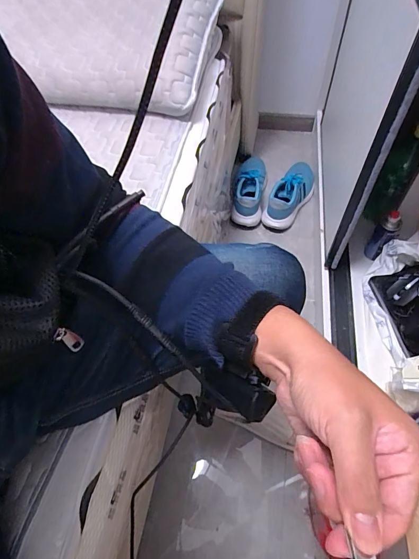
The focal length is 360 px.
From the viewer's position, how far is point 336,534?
0.214 metres

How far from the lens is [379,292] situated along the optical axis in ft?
2.977

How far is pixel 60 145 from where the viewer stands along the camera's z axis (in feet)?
0.958

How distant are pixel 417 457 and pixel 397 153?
0.834 meters

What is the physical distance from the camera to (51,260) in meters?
0.282

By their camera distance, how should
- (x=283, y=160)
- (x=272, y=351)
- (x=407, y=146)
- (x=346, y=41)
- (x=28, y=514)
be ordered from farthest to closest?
(x=283, y=160) > (x=346, y=41) > (x=407, y=146) > (x=28, y=514) > (x=272, y=351)

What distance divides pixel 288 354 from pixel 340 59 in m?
1.335

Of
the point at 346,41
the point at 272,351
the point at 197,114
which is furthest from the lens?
the point at 346,41

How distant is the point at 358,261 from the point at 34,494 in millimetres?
890

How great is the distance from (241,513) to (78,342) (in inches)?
28.12

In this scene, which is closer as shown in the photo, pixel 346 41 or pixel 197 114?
pixel 197 114

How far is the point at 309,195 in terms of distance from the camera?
127.8 centimetres

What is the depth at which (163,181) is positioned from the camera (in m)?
0.670

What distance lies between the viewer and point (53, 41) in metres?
0.812

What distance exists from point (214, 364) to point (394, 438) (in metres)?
0.150

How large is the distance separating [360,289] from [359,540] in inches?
32.00

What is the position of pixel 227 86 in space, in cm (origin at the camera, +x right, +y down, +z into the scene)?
(4.6, -49.1, 90.8)

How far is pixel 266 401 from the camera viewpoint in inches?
12.90

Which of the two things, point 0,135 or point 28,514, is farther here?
point 28,514

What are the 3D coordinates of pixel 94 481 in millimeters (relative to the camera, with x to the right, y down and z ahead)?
(-140, 245, 435)

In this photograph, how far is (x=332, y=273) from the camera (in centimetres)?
97.1

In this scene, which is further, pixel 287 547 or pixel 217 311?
pixel 287 547

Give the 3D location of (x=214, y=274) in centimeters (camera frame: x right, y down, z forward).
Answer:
(0.4, -0.5, 33.5)
